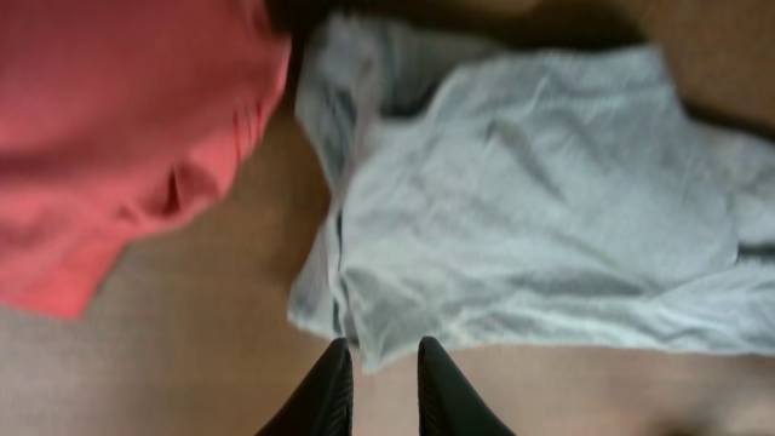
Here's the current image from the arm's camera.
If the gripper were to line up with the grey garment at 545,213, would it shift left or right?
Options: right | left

right

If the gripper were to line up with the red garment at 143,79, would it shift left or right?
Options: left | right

left

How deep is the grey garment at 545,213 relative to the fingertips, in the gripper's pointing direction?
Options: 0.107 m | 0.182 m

0.107 m

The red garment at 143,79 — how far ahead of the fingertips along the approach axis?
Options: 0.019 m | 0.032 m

0.019 m

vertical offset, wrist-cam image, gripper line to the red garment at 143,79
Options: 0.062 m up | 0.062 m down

0.062 m up

